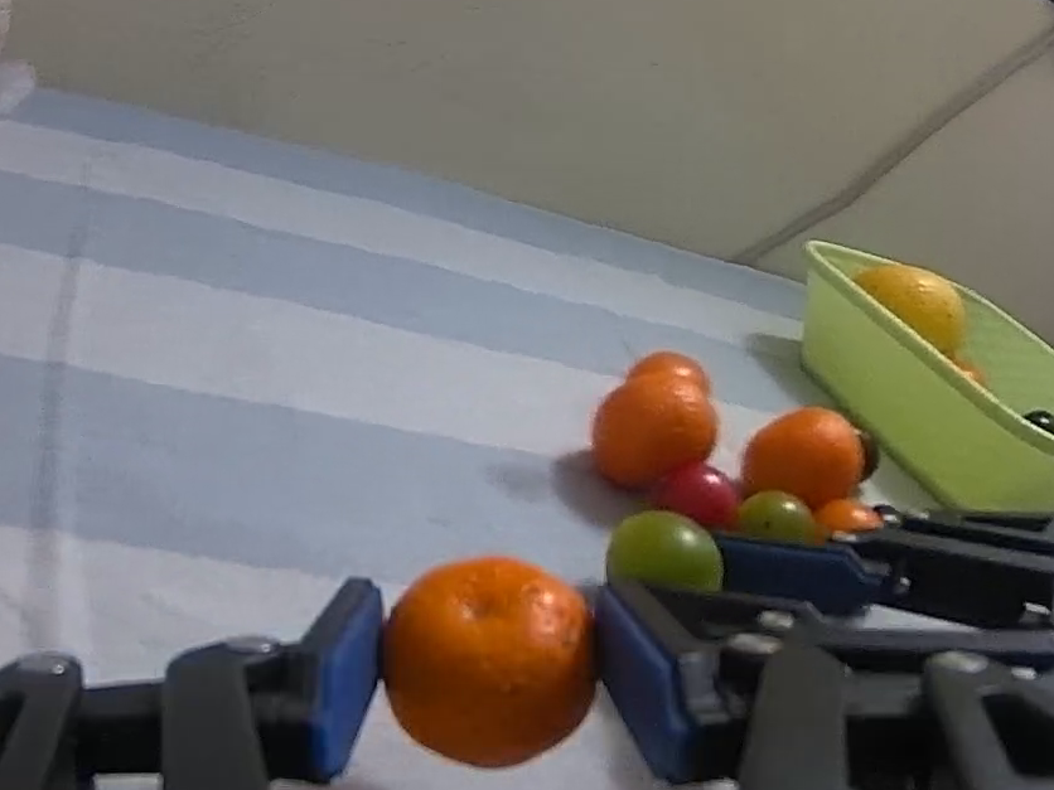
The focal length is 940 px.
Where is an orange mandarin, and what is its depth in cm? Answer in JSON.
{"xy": [488, 675], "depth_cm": 13.5}
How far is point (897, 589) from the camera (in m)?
0.220
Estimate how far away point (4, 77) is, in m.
0.355
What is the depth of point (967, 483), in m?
0.358
